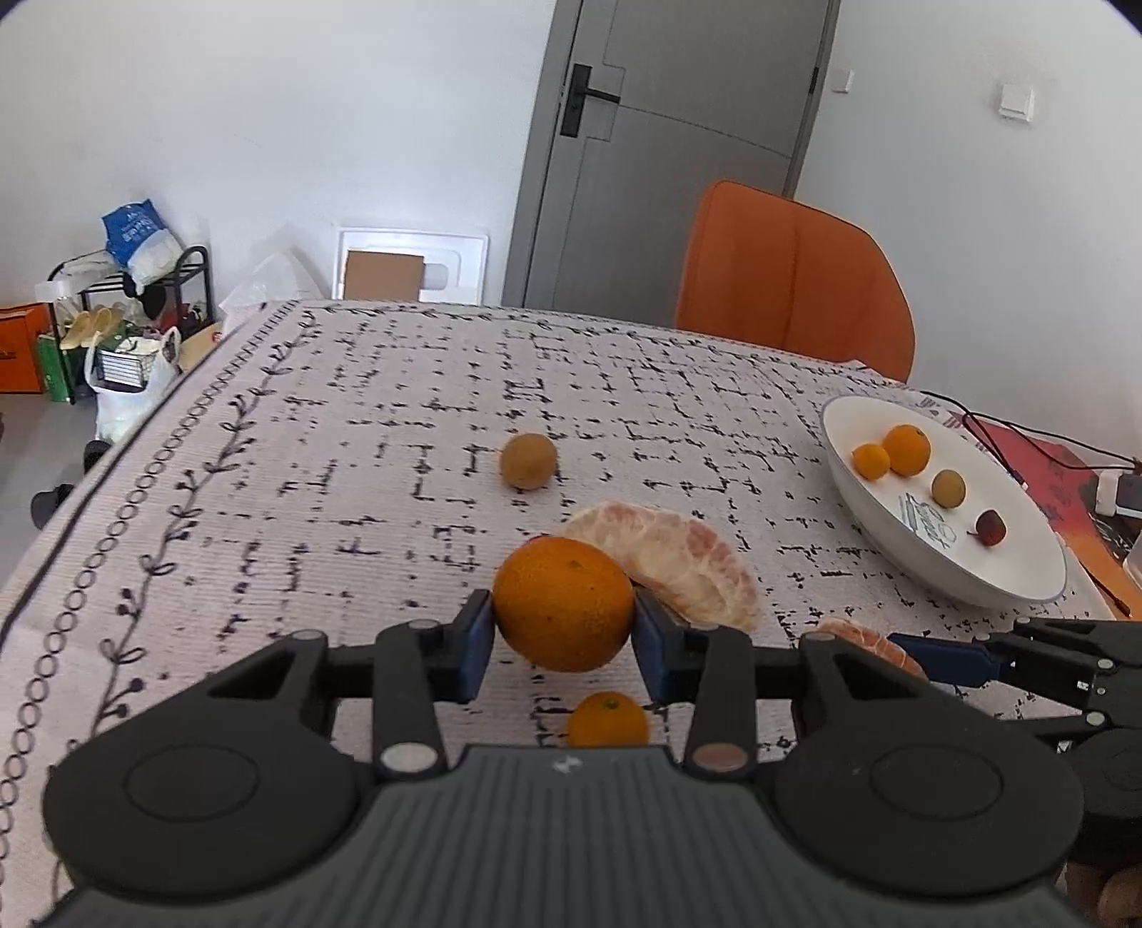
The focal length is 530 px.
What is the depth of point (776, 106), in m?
1.31
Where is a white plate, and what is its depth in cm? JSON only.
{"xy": [910, 542], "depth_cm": 22.0}
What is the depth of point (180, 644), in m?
0.14
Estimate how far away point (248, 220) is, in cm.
131.2
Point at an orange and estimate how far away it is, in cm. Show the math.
Pixel: (561, 597)
Edge pixels: (498, 572), (627, 636)
Size in pixels = sqrt((627 - 498)^2 + (636 - 572)^2) = 144 px
True size: about 3.9 cm
Distance from the camera = focal length * true size / size in pixels = 530 * 3.9 / 144 = 14.4 cm
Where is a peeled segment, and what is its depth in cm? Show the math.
Pixel: (668, 552)
Edge pixels: (597, 505), (758, 614)
Size in pixels = sqrt((758 - 597)^2 + (614 - 505)^2) = 194 px
True size: about 8.0 cm
Distance from the camera = focal length * true size / size in pixels = 530 * 8.0 / 194 = 21.9 cm
